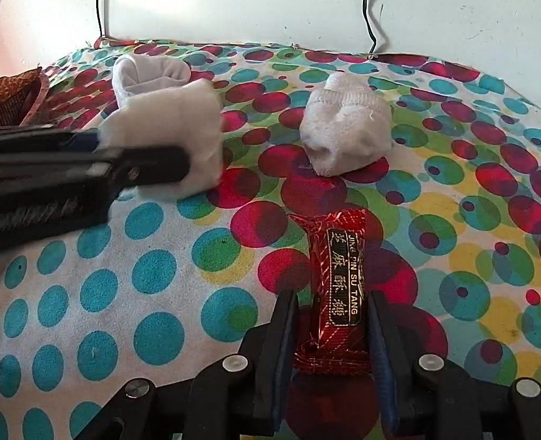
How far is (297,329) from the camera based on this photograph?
11.3 cm

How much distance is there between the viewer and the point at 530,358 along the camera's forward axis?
0.310 feet

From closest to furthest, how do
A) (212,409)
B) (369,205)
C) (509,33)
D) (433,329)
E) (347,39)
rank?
(212,409)
(433,329)
(369,205)
(509,33)
(347,39)

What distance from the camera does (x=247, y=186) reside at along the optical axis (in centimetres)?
17.8

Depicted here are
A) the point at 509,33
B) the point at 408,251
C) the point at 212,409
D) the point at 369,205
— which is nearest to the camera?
the point at 212,409

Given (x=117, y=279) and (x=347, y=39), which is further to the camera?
(x=347, y=39)

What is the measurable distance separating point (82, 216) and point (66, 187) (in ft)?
0.033

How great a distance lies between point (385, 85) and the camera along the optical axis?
0.752 feet

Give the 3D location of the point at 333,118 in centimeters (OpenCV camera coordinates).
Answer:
(3.1, -5.1, 15.8)

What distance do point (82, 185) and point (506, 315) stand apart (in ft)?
0.556

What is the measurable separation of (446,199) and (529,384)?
11.7cm

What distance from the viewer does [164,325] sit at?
133mm

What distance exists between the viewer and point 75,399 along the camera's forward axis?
11.3cm

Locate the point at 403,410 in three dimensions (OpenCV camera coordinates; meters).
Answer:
(0.029, 0.045, 0.062)

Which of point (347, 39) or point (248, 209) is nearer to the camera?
point (248, 209)

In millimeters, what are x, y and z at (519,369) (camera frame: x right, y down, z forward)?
(98, 63, 93)

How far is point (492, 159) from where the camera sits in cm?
16.7

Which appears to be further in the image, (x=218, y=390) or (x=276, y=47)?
(x=276, y=47)

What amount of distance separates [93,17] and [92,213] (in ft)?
1.588

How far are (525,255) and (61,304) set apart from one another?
9.51 inches

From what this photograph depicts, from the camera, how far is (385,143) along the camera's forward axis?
0.159m

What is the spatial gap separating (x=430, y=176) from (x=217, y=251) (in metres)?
0.121

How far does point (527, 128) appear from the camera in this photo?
184 millimetres
